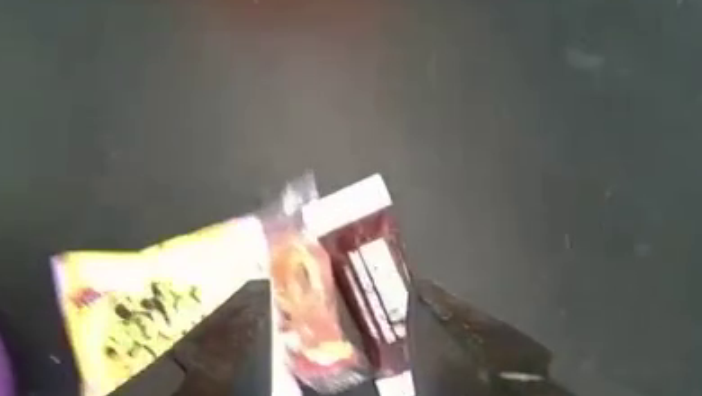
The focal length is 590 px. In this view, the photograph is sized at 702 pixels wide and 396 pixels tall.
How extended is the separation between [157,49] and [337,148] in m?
0.08

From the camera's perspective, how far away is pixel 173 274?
0.659ft

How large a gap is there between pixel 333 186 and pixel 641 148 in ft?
0.41

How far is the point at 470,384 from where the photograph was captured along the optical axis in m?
0.08

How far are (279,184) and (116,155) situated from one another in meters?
0.07

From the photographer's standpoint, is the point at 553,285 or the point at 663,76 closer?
the point at 553,285

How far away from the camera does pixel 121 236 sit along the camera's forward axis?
0.21 m

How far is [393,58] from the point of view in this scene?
241 millimetres

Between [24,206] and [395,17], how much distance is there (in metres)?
0.17

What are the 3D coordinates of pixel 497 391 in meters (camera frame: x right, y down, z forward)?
(0.018, 0.024, 0.075)

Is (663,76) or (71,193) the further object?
(663,76)

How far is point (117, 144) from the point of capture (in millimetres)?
220

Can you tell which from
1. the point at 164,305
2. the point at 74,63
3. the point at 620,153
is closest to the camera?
the point at 164,305

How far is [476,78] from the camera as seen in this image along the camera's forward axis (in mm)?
244

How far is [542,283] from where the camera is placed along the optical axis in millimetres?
231

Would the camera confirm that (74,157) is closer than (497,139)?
Yes

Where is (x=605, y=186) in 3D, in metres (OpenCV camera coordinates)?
(0.099, -0.004, 0.242)

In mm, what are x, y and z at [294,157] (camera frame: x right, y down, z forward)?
(-23, -16, 228)

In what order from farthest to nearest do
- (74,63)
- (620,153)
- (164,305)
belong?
(620,153) > (74,63) > (164,305)

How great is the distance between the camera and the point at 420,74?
0.792 feet

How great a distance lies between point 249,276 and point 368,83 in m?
0.09

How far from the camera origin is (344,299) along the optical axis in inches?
8.23

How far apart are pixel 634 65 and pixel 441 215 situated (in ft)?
0.34
